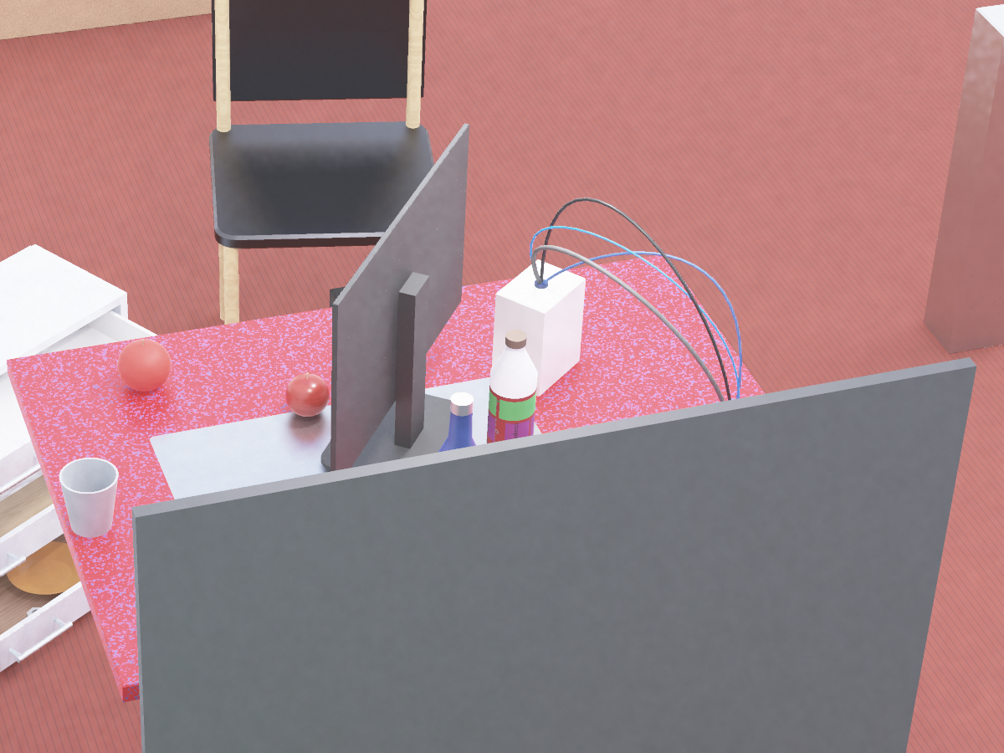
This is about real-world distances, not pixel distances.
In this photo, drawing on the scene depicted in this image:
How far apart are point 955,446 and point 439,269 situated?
0.84 metres

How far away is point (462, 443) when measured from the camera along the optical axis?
3.61 metres

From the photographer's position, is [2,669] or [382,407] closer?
[382,407]

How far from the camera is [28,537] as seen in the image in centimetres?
488.2

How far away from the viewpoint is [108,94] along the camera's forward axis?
6447 millimetres

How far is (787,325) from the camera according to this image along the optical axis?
5.80 meters

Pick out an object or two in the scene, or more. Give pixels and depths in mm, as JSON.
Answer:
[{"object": "bottle", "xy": [512, 391], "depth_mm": 3880}]

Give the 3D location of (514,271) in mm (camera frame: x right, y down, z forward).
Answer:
(26, -228, 5919)

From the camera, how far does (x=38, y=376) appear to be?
4.09 metres

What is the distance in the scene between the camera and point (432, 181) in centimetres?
385.7

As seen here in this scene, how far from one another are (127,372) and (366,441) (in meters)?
0.42

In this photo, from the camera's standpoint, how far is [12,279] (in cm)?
498.0

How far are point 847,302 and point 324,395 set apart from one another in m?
2.13

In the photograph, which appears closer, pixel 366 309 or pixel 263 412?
pixel 366 309

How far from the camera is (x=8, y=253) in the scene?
5.88m

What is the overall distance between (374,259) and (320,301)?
2.12m

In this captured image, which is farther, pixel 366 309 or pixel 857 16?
pixel 857 16

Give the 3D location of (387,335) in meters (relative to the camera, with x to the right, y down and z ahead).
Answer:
(-0.160, -0.058, 3.825)
